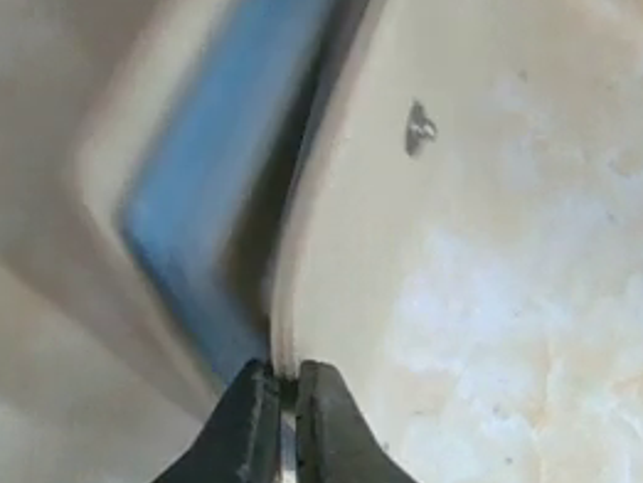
Which is the closer of the two, the point at x=38, y=245 or the point at x=245, y=205?
The point at x=245, y=205.

Tell me the distance between the camera and the point at x=94, y=439.
7 in.

Is the distance from the camera to the point at x=479, y=156 smaller than the distance from the camera to the point at x=112, y=474? Write 1 for yes and 0 for no.
0

By how much does the camera's distance to the point at x=434, y=346 exceed its distance to the point at x=282, y=326?
3 in.

